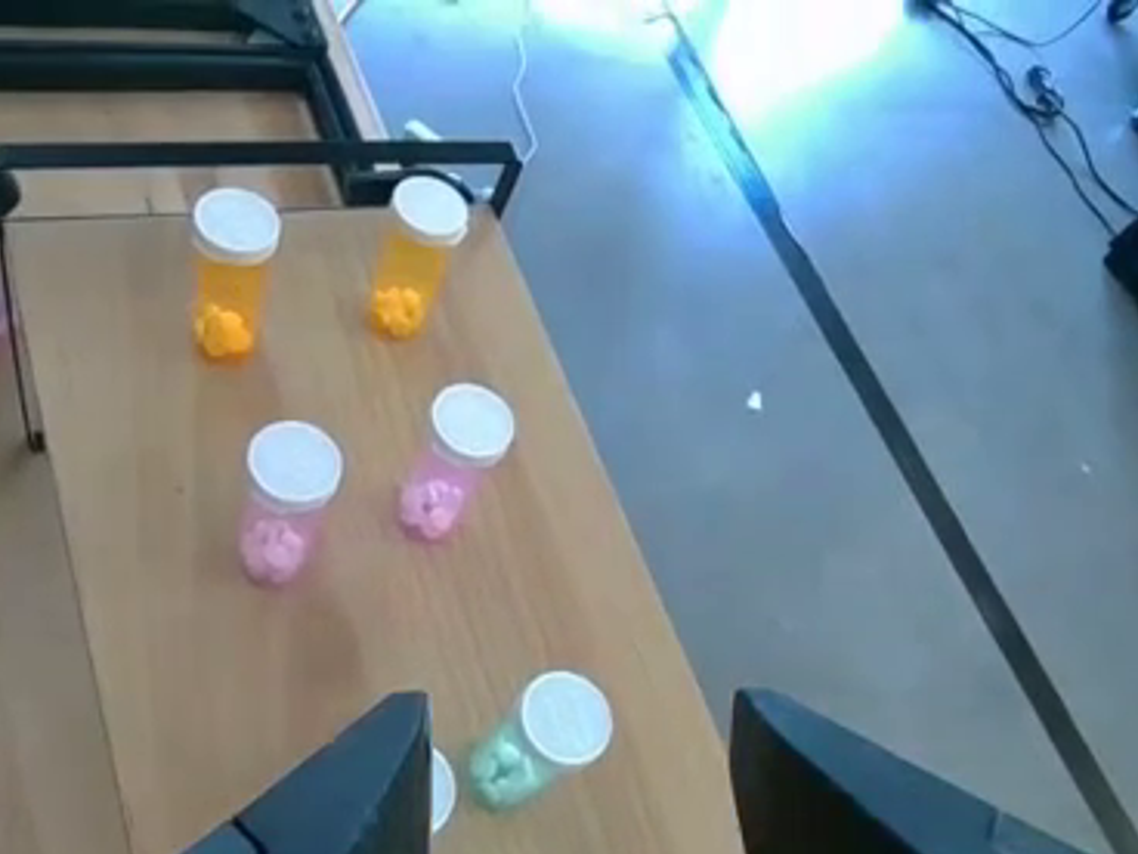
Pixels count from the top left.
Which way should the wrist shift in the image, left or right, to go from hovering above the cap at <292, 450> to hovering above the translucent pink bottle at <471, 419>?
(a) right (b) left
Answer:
(a)
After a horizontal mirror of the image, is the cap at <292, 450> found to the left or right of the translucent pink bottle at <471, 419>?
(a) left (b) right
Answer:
(b)
